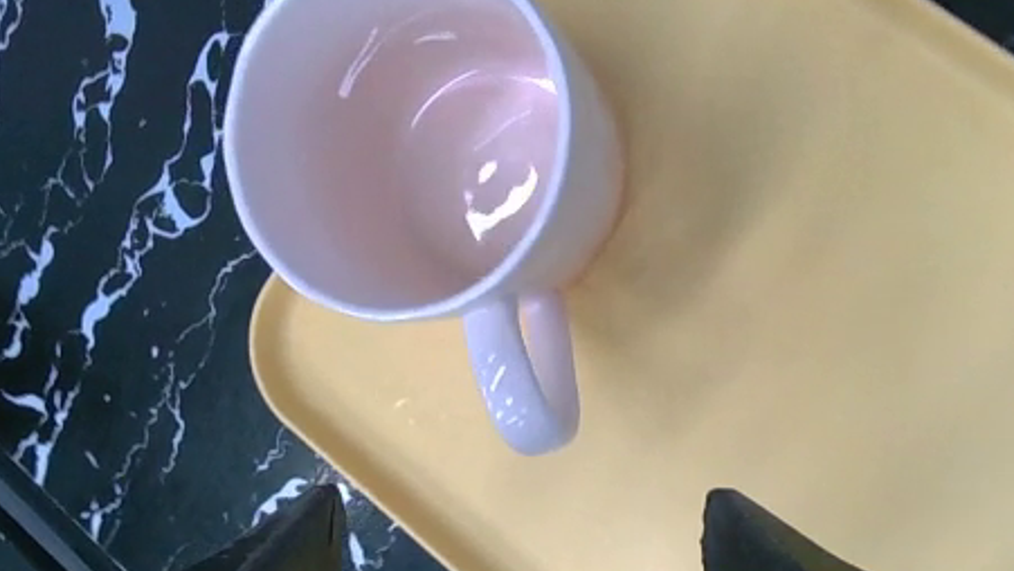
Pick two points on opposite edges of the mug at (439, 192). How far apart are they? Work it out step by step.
Actual size ≈ 8.0 cm
Edge pixels: (352, 314), (556, 32)
Size in the image = √((556 − 352)² + (314 − 32)²) = 348 px
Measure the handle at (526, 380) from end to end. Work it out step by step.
Actual size ≈ 3.8 cm
Edge pixels: (510, 298), (541, 452)
Size in the image = √((541 − 510)² + (452 − 298)²) = 157 px
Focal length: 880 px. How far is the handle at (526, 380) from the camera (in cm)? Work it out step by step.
Depth = focal length × actual size / size in the image = 880 × 3.8 / 157 = 21.3 cm
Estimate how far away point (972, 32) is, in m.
0.237
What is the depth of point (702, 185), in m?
0.268
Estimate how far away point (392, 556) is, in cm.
31.4
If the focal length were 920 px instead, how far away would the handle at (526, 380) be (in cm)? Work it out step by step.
Depth = focal length × actual size / size in the image = 920 × 3.8 / 157 = 22.3 cm
